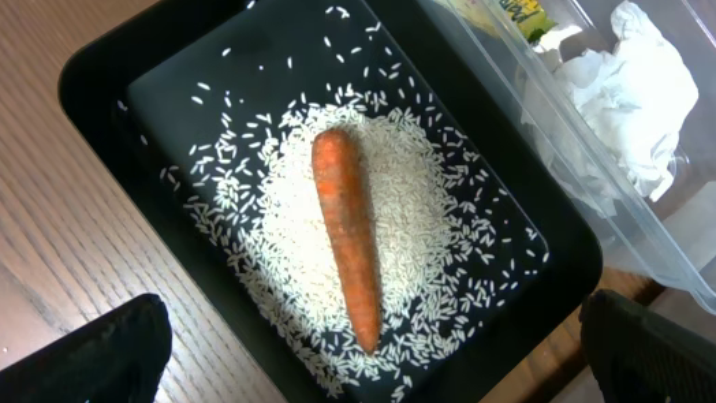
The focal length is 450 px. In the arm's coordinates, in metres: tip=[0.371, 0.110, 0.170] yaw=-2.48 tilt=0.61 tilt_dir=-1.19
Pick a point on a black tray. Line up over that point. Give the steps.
Black tray: at (94, 90)
Where the gripper would land: (313, 252)
Gap right in the picture ≈ -0.122 m
Gap up in the picture ≈ 0.087 m
Picture right, in the arm's axes = (cos(yaw), sin(yaw)) = (cos(-2.48), sin(-2.48)) = (-0.789, -0.614)
Picture up, in the arm's axes = (-sin(yaw), cos(yaw)) = (0.614, -0.789)
Move = gap right × picture right + gap up × picture up = -0.122 × (-0.789, -0.614) + 0.087 × (0.614, -0.789) = (0.150, 0.006) m
Goal = tip + move = (0.371, 0.110) + (0.150, 0.006) = (0.521, 0.116) m
Length of the move = √(0.150² + 0.006²) = 0.150 m
Lined up before the move (within 0.02 m)? 0.150 ≥ 0.02, so no
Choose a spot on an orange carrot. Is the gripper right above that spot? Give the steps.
Orange carrot: at (347, 234)
Where the gripper would land: (313, 252)
Gap right in the picture ≈ 0.017 m
Gap up in the picture ≈ 0.012 m
Picture right, in the arm's axes = (cos(yaw), sin(yaw)) = (cos(-2.48), sin(-2.48)) = (-0.789, -0.614)
Picture up, in the arm's axes = (-sin(yaw), cos(yaw)) = (0.614, -0.789)
Move = gap right × picture right + gap up × picture up = 0.017 × (-0.789, -0.614) + 0.012 × (0.614, -0.789) = (-0.006, -0.020) m
Goal = tip + move = (0.371, 0.110) + (-0.006, -0.020) = (0.365, 0.090) m
Length of the move = √((-0.006)² + (-0.020)²) = 0.021 m
Lined up (within 0.02 m)? 0.021 ≥ 0.02, so no
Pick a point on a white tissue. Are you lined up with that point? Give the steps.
White tissue: at (629, 97)
Where the gripper would land: (313, 252)
Gap right in the picture ≈ 0.194 m
Gap up in the picture ≈ 0.098 m
Picture right, in the arm's axes = (cos(yaw), sin(yaw)) = (cos(-2.48), sin(-2.48)) = (-0.789, -0.614)
Picture up, in the arm's axes = (-sin(yaw), cos(yaw)) = (0.614, -0.789)
Move = gap right × picture right + gap up × picture up = 0.194 × (-0.789, -0.614) + 0.098 × (0.614, -0.789) = (-0.093, -0.196) m
Goal = tip + move = (0.371, 0.110) + (-0.093, -0.196) = (0.278, -0.086) m
Length of the move = √((-0.093)² + (-0.196)²) = 0.217 m
Lined up (within 0.02 m)? 0.217 ≥ 0.02, so no
